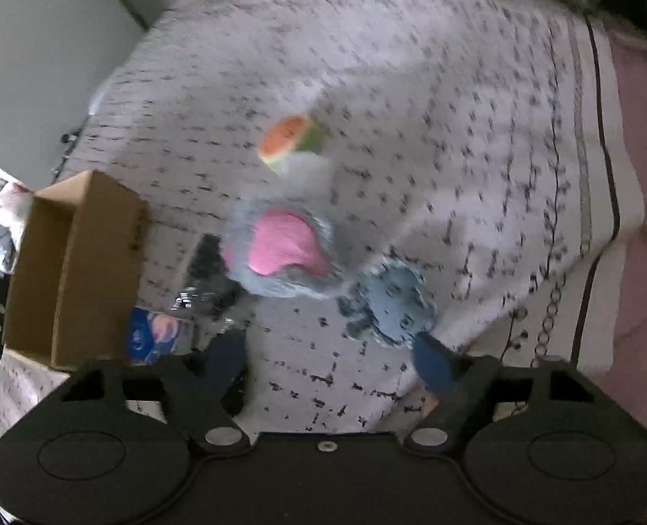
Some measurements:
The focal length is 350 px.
closer: the plush at [285, 247] or the surface at [411, 128] = plush at [285, 247]
the surface at [103, 59] depth (centimeters) = 109.2
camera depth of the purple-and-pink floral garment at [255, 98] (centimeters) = not in view
